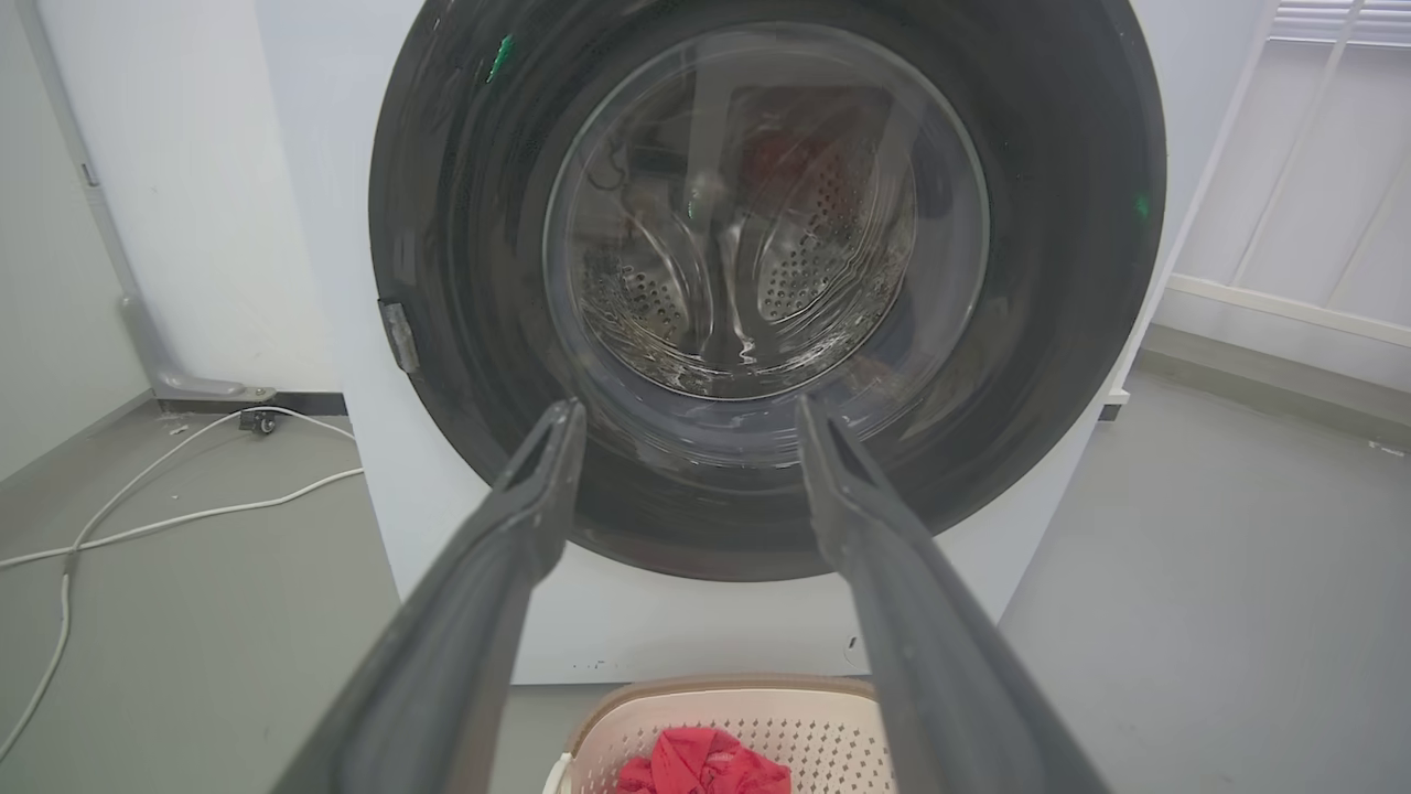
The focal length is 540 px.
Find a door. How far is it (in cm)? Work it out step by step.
Location: (463, 276)
Edge pixels: (378, 291), (1145, 291)
Size in the image = 1145 - 378 = 767 px
Actual size ≈ 49.4 cm
Distance = focal length · actual size / size in the image = 540 · 49.4 / 767 = 34.8 cm
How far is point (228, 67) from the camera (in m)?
0.758
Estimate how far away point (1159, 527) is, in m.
0.897
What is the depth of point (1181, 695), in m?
0.627
